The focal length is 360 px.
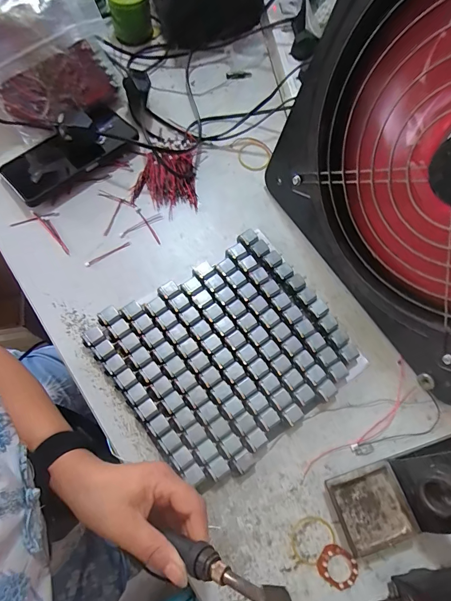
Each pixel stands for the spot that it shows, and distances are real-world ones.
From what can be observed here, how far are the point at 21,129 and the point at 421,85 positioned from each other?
1.456 feet

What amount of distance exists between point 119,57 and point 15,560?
0.62 m

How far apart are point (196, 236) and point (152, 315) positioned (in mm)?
118

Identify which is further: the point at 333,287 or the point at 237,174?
the point at 237,174

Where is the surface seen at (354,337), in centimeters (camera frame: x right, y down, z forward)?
(14.8, 4.4, 41.6)

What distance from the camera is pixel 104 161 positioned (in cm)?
46.7

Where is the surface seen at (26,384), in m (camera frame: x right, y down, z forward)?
(-0.190, 0.081, 0.326)

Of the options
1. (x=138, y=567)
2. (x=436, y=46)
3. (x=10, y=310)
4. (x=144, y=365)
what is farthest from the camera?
(x=10, y=310)

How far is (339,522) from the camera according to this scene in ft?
1.12

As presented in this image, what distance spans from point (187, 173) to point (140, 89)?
4.69 inches

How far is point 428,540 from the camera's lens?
34.5 cm

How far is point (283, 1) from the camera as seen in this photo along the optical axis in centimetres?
57.4

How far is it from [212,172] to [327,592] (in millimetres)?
486

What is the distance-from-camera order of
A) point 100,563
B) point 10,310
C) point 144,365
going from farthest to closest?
point 10,310
point 100,563
point 144,365

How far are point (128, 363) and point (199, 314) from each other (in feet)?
0.31

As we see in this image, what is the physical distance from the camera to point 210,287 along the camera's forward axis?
40.9 cm

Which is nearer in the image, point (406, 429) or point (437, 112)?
point (437, 112)

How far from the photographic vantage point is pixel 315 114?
1.246ft

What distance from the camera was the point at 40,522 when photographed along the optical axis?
0.25 m

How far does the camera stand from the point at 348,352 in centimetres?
39.7

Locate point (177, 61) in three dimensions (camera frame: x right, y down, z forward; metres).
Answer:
(-0.072, -0.344, 0.549)

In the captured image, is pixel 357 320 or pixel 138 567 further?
pixel 138 567

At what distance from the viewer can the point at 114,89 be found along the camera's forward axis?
50.2 centimetres
